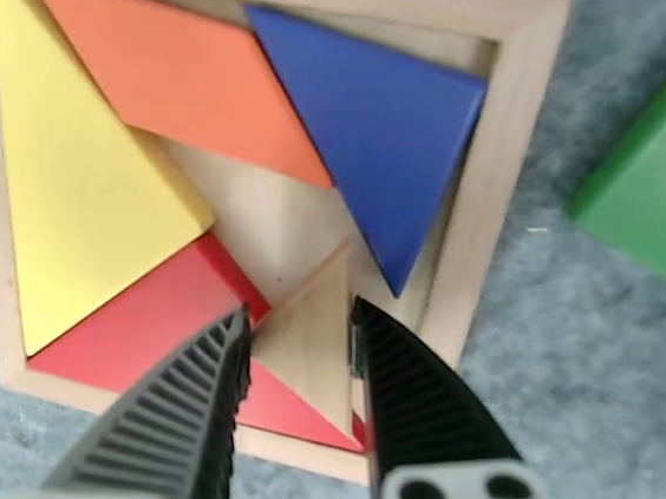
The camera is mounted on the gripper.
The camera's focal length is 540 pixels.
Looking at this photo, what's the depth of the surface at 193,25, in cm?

It's roughly 11.2 cm from the lens.

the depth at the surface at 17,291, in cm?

I'd say 15.4 cm.

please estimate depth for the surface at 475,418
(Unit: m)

0.091 m, roughly.

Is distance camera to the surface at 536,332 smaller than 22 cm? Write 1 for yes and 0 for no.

1

